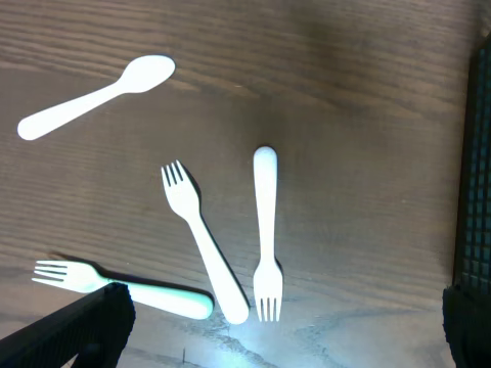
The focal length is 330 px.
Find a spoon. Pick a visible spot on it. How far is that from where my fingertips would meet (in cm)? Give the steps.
Where the fingertips would meet: at (279, 302), depth ≈ 9.5 cm
Spoon: at (149, 70), depth ≈ 32.2 cm
Ahead = object depth - fingertip depth = 32.2 - 9.5 = 22.7 cm
Right of the fingertips ≈ -12.8 cm
Down from the fingertips ≈ -14.5 cm
Distance = sqrt(ahead^2 + right^2 + down^2) = sqrt(22.7^2 + (-12.8)^2 + (-14.5)^2) = 29.8 cm
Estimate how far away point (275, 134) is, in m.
0.319
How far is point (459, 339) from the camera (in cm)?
8.6
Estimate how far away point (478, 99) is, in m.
0.299
